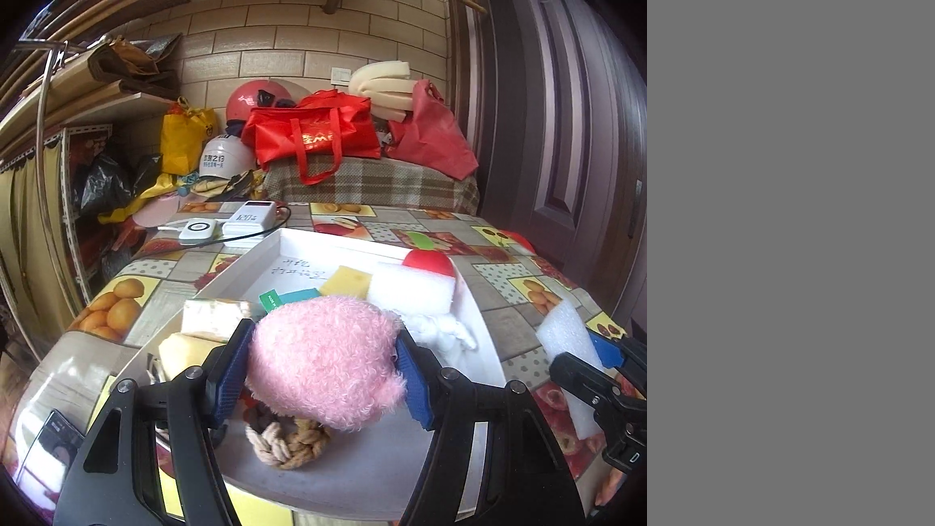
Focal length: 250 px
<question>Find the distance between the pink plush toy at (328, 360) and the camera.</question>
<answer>The range from the camera to the pink plush toy at (328, 360) is 3.5 in.</answer>
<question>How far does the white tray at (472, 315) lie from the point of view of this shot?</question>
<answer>The image puts the white tray at (472, 315) at a depth of 8.1 in.</answer>
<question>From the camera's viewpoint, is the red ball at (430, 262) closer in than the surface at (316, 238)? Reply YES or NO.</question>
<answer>YES</answer>
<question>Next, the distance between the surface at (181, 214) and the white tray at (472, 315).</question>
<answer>The real-world distance between the surface at (181, 214) and the white tray at (472, 315) is approximately 22.8 in.</answer>
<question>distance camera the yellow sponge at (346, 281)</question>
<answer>From where the picture was taken, the yellow sponge at (346, 281) is about 10.1 in away.</answer>
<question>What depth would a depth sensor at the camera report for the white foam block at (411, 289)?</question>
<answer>Looking through the camera, the white foam block at (411, 289) is about 9.3 in away.</answer>
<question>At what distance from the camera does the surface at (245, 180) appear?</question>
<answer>In camera coordinates, the surface at (245, 180) has a depth of 30.2 in.</answer>
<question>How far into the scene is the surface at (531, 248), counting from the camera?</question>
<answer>The depth at the surface at (531, 248) is 26.1 in.</answer>
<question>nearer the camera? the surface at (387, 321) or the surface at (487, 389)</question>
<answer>For the surface at (387, 321) versus the surface at (487, 389), closer to the camera is the surface at (487, 389).</answer>
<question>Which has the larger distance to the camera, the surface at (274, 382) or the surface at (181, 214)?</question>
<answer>Measured from the camera, the farther of the surface at (274, 382) and the surface at (181, 214) is the surface at (181, 214).</answer>
